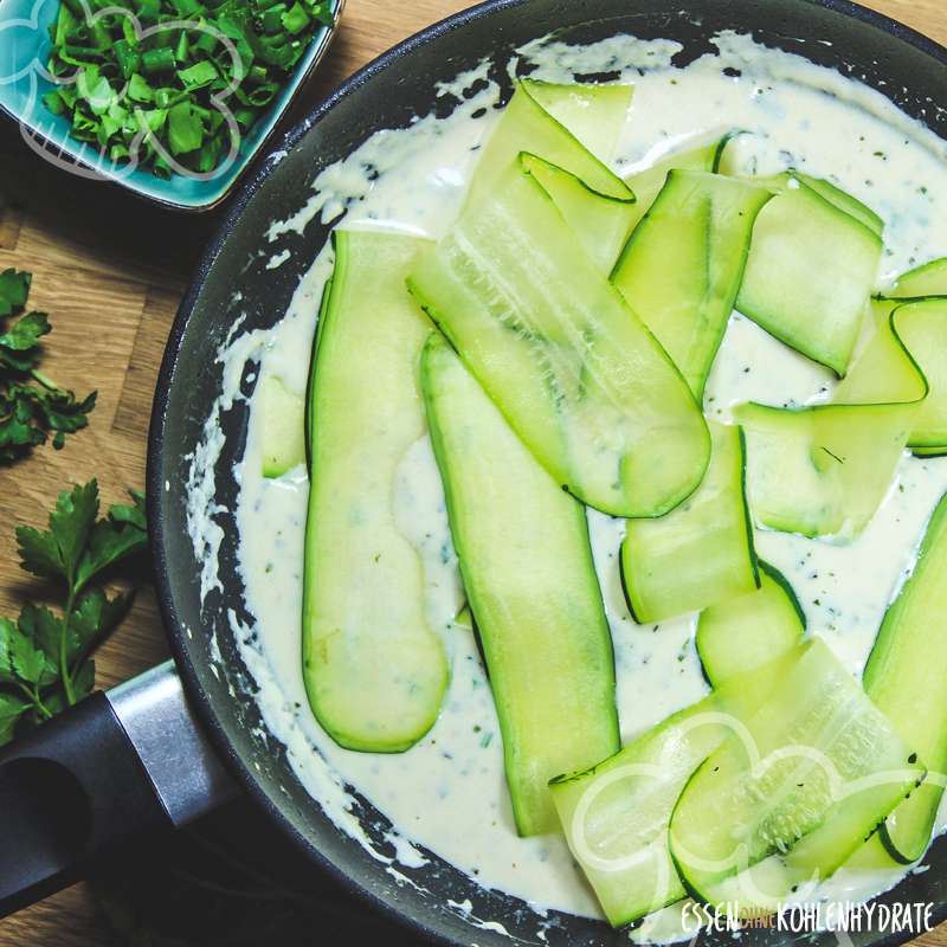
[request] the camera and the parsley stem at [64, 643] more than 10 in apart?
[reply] yes
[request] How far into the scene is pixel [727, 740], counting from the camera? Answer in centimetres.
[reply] Approximately 49.7 cm.
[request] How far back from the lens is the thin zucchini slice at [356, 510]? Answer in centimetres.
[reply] It's about 49.8 cm away.
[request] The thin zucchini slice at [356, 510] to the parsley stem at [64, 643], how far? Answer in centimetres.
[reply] I'd say 9.8 cm.
